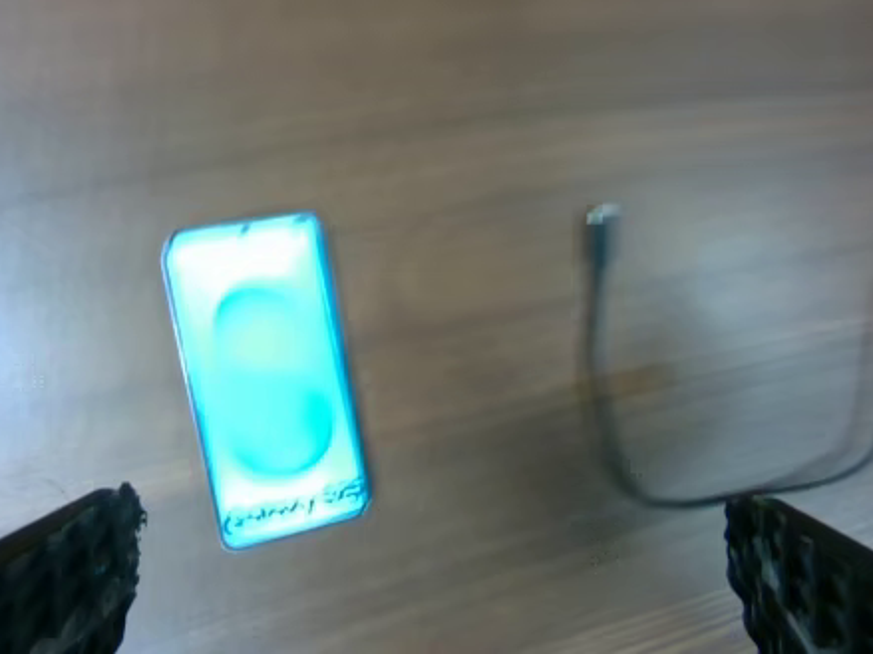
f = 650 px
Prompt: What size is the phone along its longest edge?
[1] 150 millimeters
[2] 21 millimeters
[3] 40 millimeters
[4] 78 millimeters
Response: [1] 150 millimeters

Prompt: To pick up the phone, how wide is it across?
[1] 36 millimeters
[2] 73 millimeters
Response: [2] 73 millimeters

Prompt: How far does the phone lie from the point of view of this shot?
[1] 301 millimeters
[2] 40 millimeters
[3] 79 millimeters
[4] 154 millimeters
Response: [1] 301 millimeters

